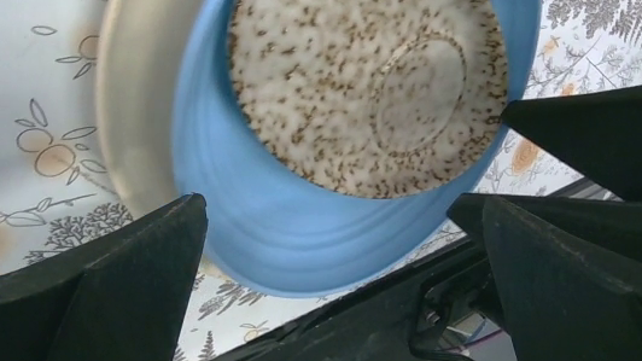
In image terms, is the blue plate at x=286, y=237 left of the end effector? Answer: Yes.
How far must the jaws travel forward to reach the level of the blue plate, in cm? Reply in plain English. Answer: Roughly 2.9 cm ahead of the tips.
